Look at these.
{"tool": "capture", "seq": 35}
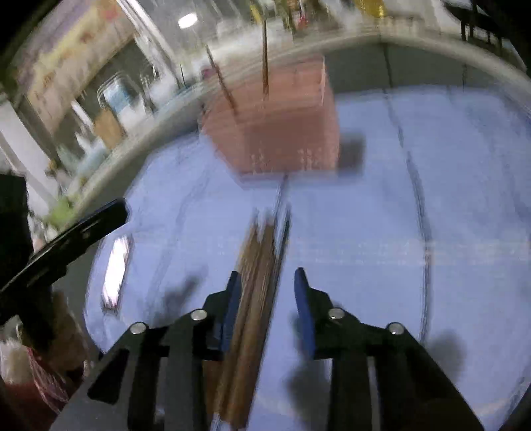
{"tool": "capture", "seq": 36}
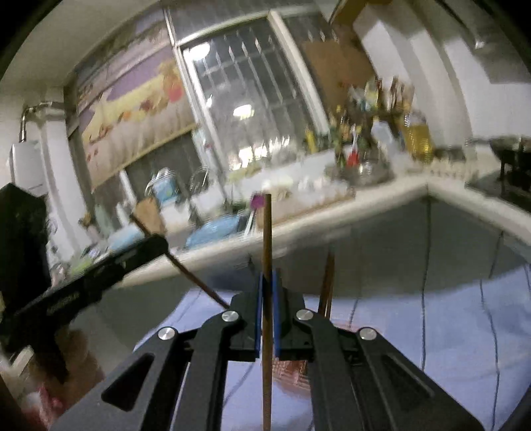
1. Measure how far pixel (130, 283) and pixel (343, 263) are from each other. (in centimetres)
90.3 centimetres.
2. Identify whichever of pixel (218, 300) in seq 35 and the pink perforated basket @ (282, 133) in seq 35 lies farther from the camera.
The pink perforated basket @ (282, 133) in seq 35.
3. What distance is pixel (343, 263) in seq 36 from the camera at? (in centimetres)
70.0 centimetres.
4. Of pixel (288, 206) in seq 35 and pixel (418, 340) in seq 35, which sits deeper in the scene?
Pixel (288, 206) in seq 35.
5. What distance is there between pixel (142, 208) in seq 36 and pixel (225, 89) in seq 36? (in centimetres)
98.0 centimetres.
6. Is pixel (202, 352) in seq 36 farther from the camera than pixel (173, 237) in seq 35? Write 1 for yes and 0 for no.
0
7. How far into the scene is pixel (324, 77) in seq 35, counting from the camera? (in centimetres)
15.7 centimetres.
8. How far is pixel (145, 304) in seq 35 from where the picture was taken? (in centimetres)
24.4 centimetres.
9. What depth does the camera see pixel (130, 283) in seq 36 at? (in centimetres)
75.9 centimetres.
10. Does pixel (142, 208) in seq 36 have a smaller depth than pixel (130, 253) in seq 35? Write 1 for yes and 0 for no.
0
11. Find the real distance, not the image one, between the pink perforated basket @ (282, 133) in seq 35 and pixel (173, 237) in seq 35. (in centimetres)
21.7 centimetres.
